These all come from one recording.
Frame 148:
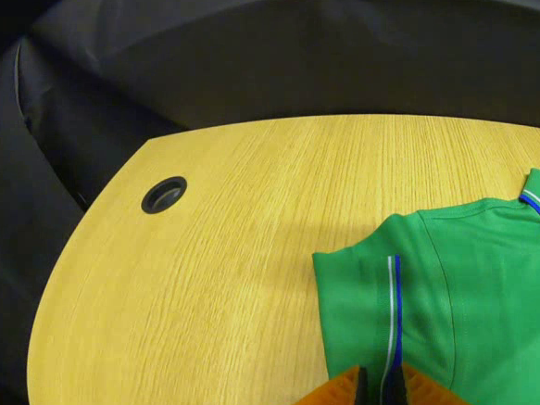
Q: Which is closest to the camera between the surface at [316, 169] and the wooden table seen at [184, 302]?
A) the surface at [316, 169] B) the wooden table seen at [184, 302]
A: B)
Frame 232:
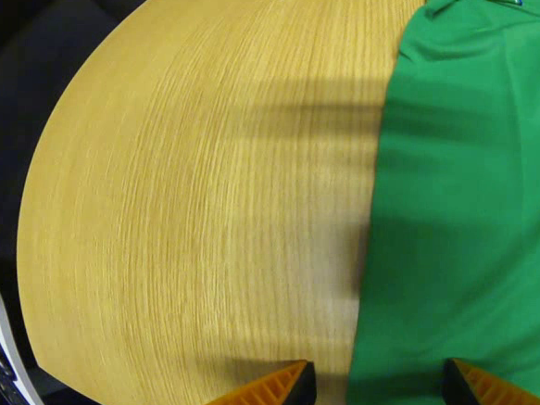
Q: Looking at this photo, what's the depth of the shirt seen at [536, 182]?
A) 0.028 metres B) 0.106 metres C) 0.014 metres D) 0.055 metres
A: B)
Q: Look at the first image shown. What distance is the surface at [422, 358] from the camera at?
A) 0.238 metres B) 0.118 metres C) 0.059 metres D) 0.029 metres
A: B)
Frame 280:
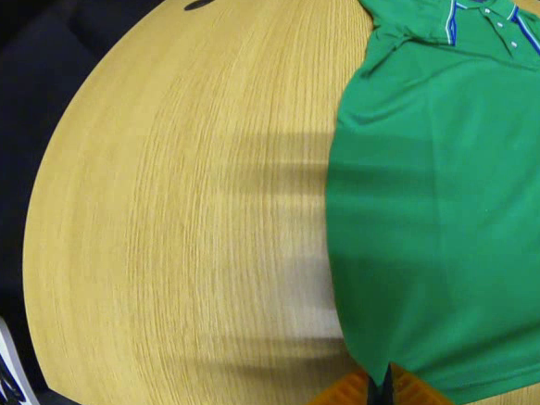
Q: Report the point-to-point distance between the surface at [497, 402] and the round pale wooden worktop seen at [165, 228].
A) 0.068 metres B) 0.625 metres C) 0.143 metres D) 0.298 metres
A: D)
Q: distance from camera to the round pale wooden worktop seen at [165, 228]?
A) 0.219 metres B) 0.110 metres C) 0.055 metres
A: A)
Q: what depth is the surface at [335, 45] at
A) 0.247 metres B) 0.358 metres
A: A)
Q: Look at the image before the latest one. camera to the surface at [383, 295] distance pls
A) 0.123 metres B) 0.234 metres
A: A)
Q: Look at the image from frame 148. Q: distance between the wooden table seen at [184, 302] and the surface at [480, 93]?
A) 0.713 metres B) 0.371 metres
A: B)
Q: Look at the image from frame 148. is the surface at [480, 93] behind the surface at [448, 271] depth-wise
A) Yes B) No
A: A)
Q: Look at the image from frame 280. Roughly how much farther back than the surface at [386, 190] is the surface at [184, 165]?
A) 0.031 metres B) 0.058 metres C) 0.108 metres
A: A)
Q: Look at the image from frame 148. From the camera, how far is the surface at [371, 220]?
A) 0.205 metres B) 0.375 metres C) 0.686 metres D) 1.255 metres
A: A)
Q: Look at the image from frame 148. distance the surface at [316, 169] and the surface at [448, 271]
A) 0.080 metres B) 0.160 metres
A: B)
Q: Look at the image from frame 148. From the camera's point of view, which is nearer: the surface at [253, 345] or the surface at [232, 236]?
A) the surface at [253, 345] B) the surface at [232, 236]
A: A)
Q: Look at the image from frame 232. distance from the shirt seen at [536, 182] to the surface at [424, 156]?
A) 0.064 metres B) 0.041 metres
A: A)
